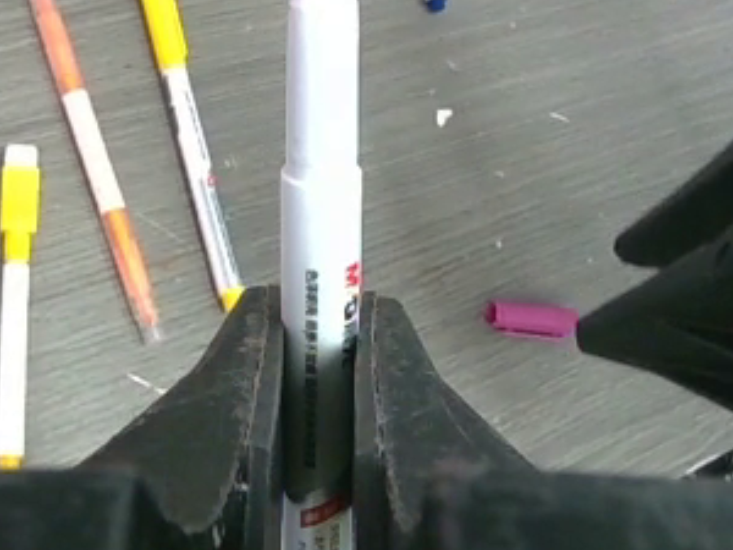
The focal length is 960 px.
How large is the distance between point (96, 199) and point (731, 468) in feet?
1.04

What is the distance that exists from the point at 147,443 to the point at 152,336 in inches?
10.85

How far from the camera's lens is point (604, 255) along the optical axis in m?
0.46

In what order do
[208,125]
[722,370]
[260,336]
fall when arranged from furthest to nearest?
1. [208,125]
2. [722,370]
3. [260,336]

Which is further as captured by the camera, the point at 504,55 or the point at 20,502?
the point at 504,55

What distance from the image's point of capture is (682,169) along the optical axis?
0.49 m

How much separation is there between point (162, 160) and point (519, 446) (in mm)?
192

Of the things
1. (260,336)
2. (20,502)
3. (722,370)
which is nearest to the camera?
(20,502)

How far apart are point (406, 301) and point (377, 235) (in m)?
0.03

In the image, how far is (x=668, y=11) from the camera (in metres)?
0.51

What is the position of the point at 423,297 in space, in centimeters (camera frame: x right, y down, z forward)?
(2.4, 0.9, 41.2)

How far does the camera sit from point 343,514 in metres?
0.13

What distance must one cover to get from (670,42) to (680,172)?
0.07 meters

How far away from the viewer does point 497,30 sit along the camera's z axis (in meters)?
0.46

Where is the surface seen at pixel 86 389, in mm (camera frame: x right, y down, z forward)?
(-101, 41, 346)

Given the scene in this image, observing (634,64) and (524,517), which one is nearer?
(524,517)

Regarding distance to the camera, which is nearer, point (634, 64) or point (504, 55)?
point (504, 55)

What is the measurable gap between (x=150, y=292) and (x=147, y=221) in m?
0.03

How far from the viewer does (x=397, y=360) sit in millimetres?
115

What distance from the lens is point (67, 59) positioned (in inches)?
14.15

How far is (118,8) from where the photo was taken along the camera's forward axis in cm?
37.9

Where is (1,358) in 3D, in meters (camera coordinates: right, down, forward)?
(-0.127, 0.029, 0.331)

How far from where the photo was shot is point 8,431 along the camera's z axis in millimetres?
325
